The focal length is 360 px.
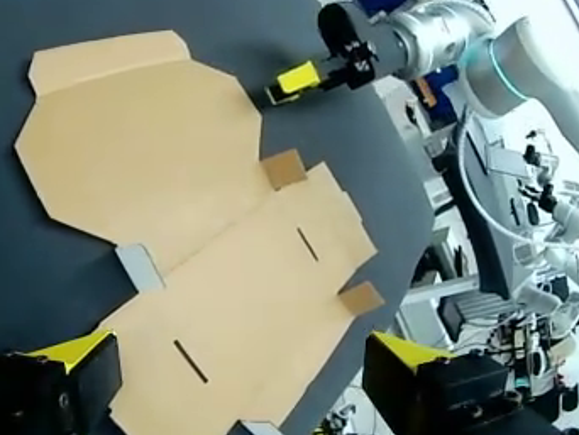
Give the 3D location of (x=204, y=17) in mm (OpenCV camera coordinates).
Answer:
(-103, -258, 399)

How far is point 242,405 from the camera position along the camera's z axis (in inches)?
10.87

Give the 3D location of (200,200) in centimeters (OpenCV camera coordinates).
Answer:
(-7.9, -1.5, 31.1)

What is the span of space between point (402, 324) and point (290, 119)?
1697 mm

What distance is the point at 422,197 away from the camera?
2.410 feet

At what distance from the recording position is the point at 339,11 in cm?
39.3

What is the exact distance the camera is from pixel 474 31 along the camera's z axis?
1.486 feet

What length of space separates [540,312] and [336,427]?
122.1 cm

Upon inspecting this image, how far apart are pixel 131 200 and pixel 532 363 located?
88.83 inches

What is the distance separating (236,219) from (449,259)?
2.059m

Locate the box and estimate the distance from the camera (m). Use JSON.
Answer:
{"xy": [192, 202], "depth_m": 0.304}

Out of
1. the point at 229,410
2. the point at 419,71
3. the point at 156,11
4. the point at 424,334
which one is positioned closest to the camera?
the point at 229,410

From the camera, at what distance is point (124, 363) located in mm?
216

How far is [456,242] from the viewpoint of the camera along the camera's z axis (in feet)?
7.332

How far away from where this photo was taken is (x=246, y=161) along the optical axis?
1.205 feet

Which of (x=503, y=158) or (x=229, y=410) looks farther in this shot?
(x=503, y=158)

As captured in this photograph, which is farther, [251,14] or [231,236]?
[251,14]

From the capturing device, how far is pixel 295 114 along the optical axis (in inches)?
18.48
